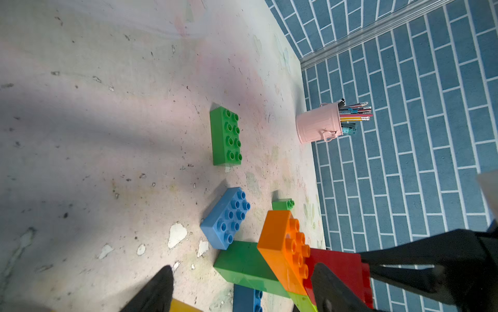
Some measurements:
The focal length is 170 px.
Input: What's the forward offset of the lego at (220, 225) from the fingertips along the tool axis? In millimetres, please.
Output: Looks like 68 mm.
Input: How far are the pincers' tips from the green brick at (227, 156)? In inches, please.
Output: 4.9 in away.
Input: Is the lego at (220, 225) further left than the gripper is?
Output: Yes.
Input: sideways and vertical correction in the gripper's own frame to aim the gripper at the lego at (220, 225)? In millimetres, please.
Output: You'd move 22 mm to the left and 38 mm down.
